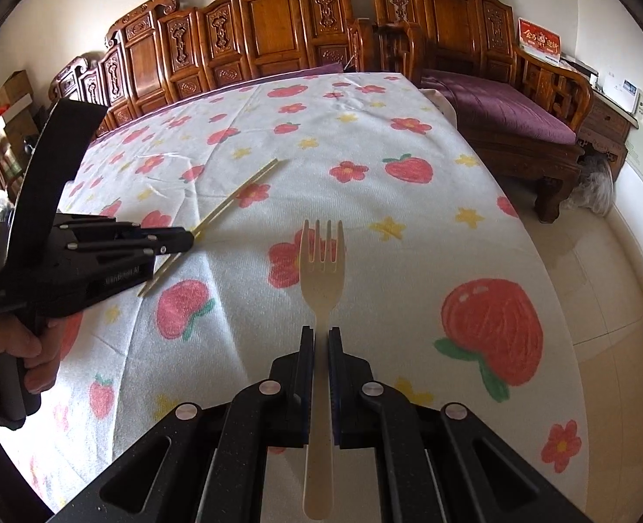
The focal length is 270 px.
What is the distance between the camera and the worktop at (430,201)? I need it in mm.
I'd estimate 212 mm.

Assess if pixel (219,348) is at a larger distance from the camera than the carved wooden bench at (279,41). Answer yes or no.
No

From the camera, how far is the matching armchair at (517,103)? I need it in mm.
About 606 mm from the camera.

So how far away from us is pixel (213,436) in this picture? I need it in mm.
Estimated at 63 mm.

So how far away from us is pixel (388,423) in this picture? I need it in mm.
I'd estimate 62 mm.

